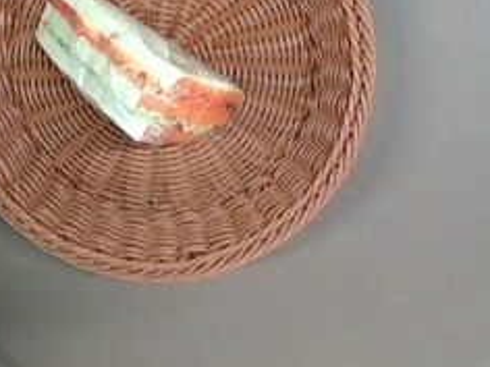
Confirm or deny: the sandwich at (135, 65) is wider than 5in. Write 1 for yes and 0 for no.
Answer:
0
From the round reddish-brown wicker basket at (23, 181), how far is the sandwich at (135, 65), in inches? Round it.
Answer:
6in.
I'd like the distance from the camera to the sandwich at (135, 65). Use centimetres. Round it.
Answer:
47cm.
